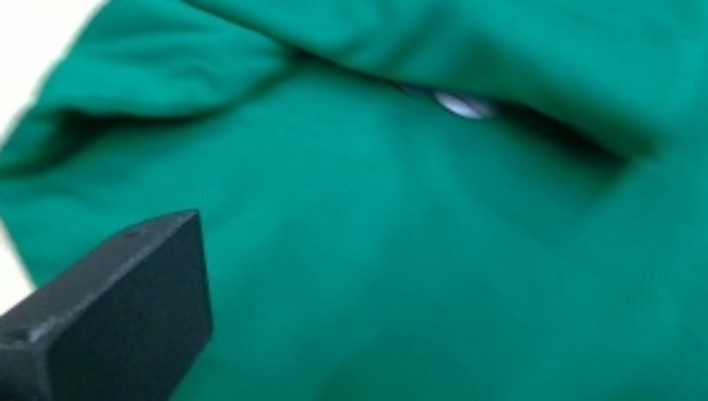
The range from the camera to the point at 472,109 is 15cm.
Going straight from the point at 472,109 to the point at 545,139 covers 2cm.
Comparing how far the point at 653,356 and the point at 13,261 are from the camera, the farther is the point at 13,261.
The range from the camera to the point at 477,240 is 13cm.
Taking depth into account, the point at 653,356 and the point at 477,240 are 5cm apart.
The camera is separated from the point at 545,139 by 15cm.
